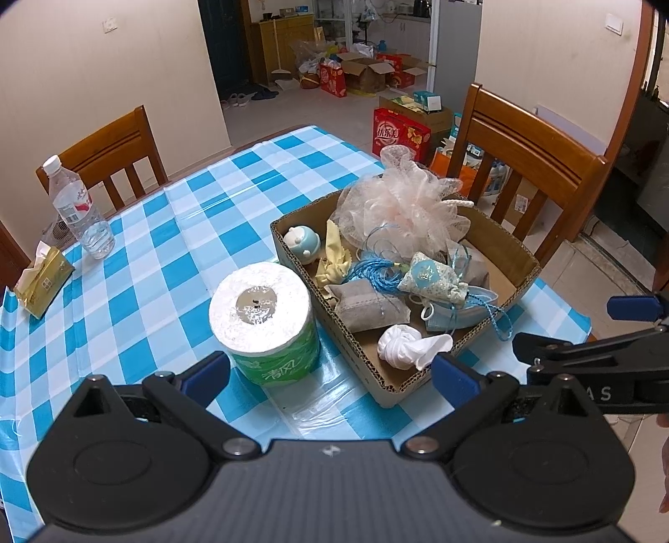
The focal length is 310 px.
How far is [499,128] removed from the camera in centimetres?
61.0

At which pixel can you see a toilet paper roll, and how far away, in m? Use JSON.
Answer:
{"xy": [264, 321], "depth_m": 0.274}

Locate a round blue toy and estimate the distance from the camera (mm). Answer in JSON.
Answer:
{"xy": [302, 244], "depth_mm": 379}

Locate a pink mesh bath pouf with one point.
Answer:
(401, 209)

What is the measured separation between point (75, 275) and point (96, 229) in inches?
4.64

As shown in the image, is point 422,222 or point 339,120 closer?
point 422,222

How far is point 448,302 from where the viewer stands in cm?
31.7

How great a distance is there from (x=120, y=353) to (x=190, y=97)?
6.382 ft

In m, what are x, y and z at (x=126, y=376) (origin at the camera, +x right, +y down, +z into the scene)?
(-0.279, 0.129, 0.343)

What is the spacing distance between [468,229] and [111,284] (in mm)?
570

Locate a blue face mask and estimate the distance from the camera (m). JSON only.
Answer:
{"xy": [460, 313], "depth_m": 0.317}

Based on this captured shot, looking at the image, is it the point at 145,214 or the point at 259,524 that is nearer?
the point at 259,524

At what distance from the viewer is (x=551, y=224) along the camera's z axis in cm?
147.4

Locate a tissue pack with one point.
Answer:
[39, 283]

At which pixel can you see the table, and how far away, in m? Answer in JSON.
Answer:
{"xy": [150, 240], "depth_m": 0.501}

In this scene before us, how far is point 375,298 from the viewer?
1.097ft

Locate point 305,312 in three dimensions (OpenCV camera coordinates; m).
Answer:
(-0.023, 0.028, 0.280)

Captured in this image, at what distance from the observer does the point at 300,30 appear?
9.277 ft

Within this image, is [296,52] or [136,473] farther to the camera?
[296,52]

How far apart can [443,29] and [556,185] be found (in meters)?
1.820

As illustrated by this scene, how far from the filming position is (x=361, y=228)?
1.180 feet

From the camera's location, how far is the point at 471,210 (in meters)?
0.401

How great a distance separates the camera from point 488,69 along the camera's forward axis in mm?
1285
